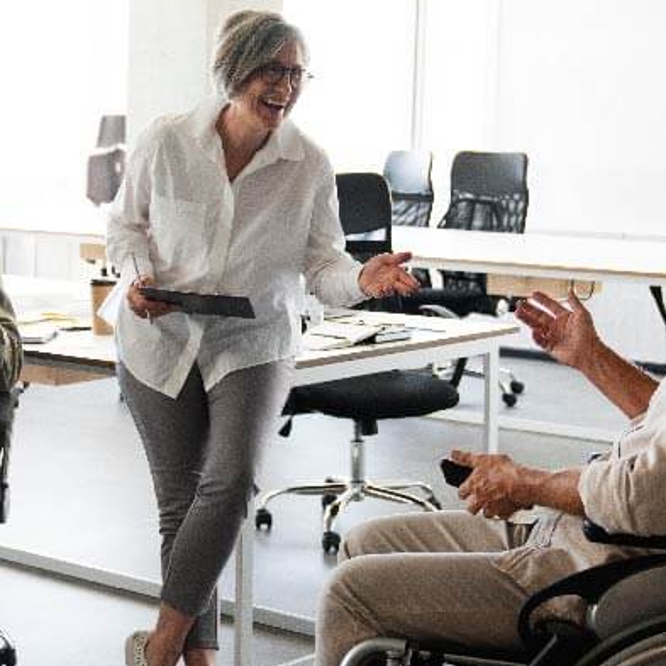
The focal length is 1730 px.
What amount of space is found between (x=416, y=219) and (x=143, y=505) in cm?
341

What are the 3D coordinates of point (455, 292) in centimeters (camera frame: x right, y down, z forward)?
(50, -17, 708)

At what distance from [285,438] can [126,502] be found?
119 centimetres

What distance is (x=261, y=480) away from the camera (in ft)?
19.6

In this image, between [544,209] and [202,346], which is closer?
[202,346]

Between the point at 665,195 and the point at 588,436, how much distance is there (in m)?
2.17

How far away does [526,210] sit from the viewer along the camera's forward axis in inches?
315

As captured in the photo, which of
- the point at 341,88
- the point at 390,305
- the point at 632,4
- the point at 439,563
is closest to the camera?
the point at 439,563

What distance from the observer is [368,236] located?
5.75 meters

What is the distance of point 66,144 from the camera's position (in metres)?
11.6

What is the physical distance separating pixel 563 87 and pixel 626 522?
22.5ft

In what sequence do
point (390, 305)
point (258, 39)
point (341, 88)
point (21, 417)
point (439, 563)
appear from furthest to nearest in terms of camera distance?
point (341, 88)
point (21, 417)
point (390, 305)
point (258, 39)
point (439, 563)

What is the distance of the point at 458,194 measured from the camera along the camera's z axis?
26.8 ft

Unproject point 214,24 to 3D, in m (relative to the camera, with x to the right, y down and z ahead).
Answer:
(-0.49, -1.27, 7.13)

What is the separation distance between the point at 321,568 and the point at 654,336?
14.1ft

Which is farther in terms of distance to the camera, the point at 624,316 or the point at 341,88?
the point at 341,88

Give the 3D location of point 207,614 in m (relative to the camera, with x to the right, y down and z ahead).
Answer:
(-0.25, 0.55, 3.39)

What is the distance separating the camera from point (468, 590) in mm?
2402

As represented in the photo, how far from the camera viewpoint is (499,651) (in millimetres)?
2386

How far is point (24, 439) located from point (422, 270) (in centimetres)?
195

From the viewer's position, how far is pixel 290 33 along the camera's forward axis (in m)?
3.25

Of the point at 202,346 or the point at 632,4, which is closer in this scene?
the point at 202,346

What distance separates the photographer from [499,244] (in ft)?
22.8
